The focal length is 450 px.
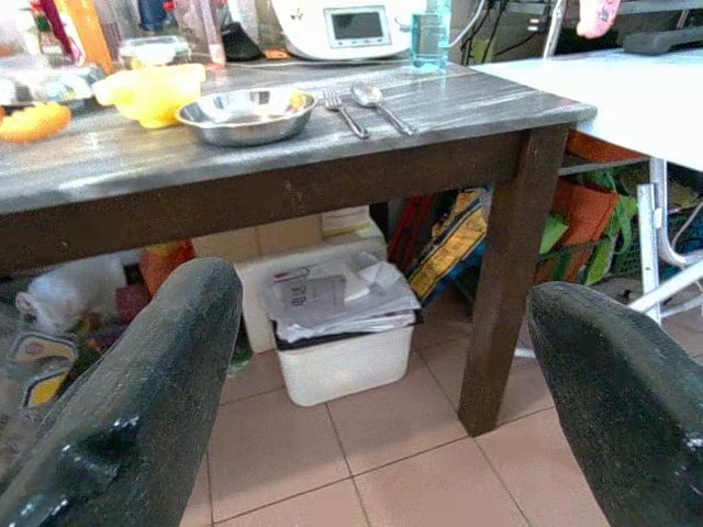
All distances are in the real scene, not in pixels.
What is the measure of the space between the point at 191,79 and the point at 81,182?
20.5 cm

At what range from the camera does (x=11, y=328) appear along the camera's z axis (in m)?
0.925

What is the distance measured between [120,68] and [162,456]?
2.732 feet

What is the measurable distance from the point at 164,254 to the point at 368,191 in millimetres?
676

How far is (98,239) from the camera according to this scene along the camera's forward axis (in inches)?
18.18

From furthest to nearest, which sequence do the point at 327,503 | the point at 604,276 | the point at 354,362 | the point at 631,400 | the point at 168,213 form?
1. the point at 604,276
2. the point at 354,362
3. the point at 327,503
4. the point at 168,213
5. the point at 631,400

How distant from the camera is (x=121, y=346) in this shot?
0.221 feet

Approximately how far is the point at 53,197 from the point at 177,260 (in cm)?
66.1

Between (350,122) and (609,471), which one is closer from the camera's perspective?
(609,471)

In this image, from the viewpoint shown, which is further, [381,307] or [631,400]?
[381,307]

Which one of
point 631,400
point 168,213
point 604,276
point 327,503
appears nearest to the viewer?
point 631,400

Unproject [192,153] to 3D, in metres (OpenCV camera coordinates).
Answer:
(-0.169, -0.116, 0.463)

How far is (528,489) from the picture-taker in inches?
35.02

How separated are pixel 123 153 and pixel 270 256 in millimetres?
596

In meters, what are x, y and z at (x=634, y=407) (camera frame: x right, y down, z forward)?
(0.043, 0.022, 0.067)

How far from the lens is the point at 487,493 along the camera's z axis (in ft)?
2.901

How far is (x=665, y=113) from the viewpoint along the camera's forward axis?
52.0cm

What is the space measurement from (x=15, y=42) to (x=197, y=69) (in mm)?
505

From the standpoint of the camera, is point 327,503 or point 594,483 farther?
point 327,503

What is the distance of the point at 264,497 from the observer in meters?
0.897

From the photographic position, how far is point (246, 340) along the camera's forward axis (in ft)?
3.891

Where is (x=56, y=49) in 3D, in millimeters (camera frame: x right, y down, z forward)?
(-502, -362, 745)

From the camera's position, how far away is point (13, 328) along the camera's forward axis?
0.927 meters
